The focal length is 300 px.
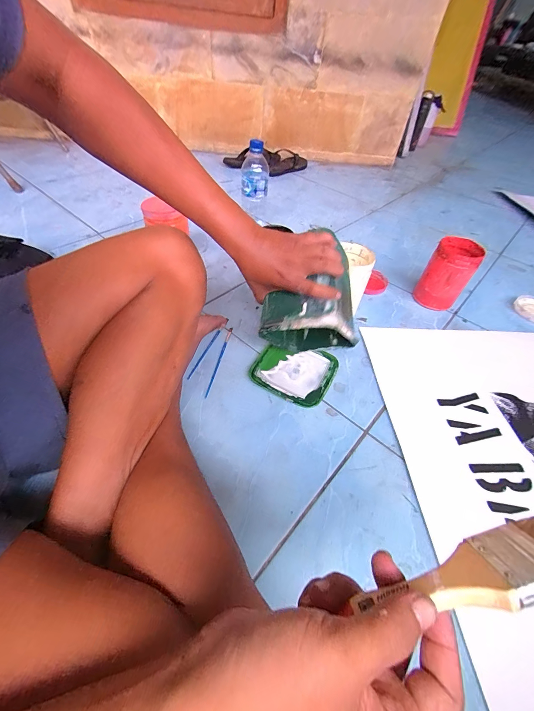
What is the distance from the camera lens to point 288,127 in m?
1.205

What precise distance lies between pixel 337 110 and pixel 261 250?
117.9 centimetres

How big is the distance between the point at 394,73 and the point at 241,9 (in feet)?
1.892

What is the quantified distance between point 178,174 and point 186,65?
114.0 cm

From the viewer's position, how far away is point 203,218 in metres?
0.368

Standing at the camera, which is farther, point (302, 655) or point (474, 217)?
point (474, 217)

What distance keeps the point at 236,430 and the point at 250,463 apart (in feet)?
0.177

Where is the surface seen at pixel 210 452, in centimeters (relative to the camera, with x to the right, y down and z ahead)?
(-8.1, 13.8, 42.6)

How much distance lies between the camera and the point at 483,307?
69.2 centimetres

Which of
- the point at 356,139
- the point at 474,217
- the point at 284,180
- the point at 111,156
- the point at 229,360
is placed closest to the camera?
the point at 111,156

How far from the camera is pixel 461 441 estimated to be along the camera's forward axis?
457 mm

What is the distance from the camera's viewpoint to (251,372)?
1.688 feet

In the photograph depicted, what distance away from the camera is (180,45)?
40.89 inches

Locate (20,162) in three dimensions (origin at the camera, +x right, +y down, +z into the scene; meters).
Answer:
(-0.853, -0.668, 1.038)

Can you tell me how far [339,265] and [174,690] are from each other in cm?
39.7

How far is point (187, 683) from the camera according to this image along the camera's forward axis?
0.129m

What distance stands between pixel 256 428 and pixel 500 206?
1.252 meters

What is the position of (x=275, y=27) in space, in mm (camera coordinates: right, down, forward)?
(29, -1131, 1035)

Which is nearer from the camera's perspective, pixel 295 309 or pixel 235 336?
pixel 295 309

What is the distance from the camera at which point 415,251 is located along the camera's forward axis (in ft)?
2.747

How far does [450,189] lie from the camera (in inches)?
46.18

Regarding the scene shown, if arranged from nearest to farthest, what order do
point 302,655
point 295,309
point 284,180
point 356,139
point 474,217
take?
1. point 302,655
2. point 295,309
3. point 474,217
4. point 284,180
5. point 356,139
